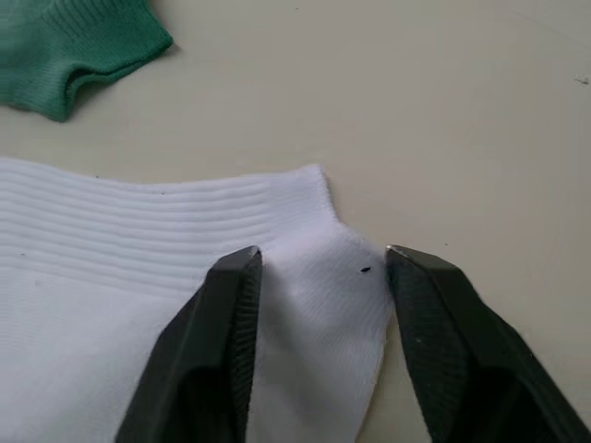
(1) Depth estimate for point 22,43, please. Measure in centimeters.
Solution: I'd estimate 15.2 centimeters.
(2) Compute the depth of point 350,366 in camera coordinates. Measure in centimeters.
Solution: Looks like 8.9 centimeters.
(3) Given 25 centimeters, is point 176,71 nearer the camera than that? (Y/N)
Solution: Y
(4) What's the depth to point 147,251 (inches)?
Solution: Roughly 4.4 inches.
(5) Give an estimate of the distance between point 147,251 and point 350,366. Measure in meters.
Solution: It comes to 0.069 meters.
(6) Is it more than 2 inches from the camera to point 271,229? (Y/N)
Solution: Y
